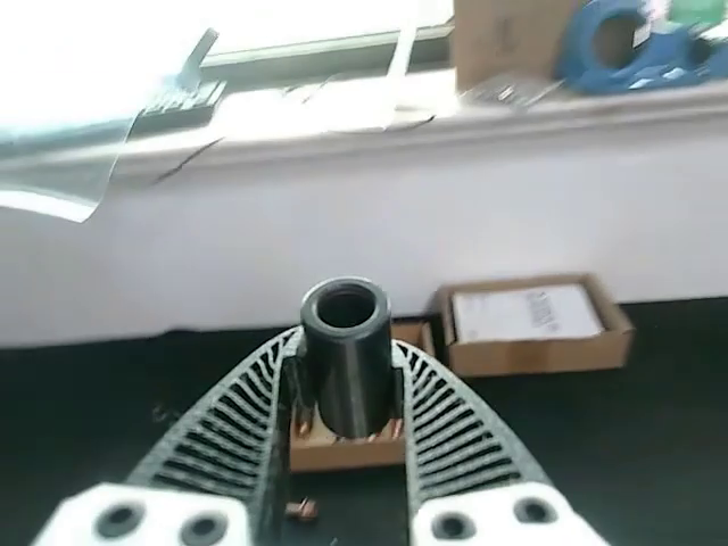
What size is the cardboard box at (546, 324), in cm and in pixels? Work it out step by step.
Actual span: about 18.4 cm
Edges: (444, 332), (626, 318)
Span in the image = sqrt((626 - 444)^2 + (332 - 318)^2) = 183 px
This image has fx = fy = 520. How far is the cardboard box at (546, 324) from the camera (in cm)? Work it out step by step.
Distance = focal length * actual span / span in the image = 520 * 18.4 / 183 = 52.3 cm
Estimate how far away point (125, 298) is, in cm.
67.3
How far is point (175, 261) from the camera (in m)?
0.64
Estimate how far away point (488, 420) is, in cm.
10.0
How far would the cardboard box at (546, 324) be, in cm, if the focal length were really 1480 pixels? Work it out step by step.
Distance = focal length * actual span / span in the image = 1480 * 18.4 / 183 = 148.8 cm
